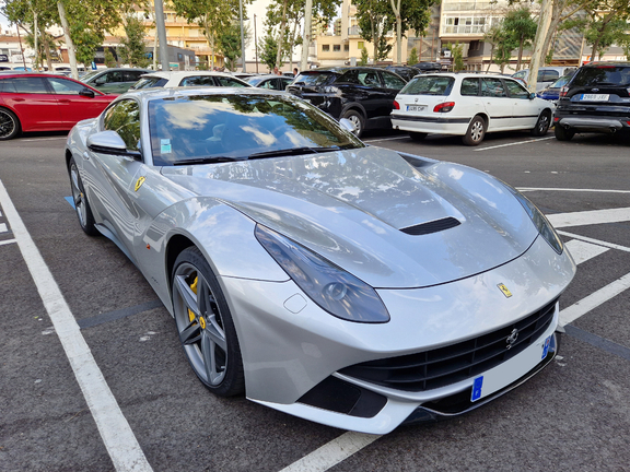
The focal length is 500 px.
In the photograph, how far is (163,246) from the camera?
8.21ft

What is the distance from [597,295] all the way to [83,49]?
40049mm

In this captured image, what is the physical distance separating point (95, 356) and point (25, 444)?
647 mm

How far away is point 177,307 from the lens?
8.28 feet

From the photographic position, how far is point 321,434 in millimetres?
2039

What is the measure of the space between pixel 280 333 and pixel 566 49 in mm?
70465

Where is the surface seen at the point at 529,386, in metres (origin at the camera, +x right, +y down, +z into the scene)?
(1.00, 0.70, 2.32)

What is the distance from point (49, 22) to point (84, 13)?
47.6ft

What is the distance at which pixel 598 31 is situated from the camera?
39.9 m

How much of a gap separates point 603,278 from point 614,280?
2.7 inches

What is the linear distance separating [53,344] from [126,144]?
132 centimetres

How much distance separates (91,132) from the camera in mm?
4427

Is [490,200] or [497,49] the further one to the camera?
[497,49]

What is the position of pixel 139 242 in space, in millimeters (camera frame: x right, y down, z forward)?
(-991, 34, 2858)

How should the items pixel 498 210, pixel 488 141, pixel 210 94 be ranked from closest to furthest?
pixel 498 210, pixel 210 94, pixel 488 141

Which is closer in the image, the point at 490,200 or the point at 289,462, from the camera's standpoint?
the point at 289,462

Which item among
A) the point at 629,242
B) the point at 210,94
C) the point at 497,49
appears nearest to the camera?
the point at 210,94

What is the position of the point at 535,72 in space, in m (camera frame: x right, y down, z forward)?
(7.49, -5.56, 16.90)

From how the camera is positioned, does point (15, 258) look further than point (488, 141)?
No

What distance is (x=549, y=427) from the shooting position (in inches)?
81.2

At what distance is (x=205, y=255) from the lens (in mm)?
2085

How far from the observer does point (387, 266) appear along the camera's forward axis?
197 centimetres

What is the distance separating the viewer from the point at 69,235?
4620mm
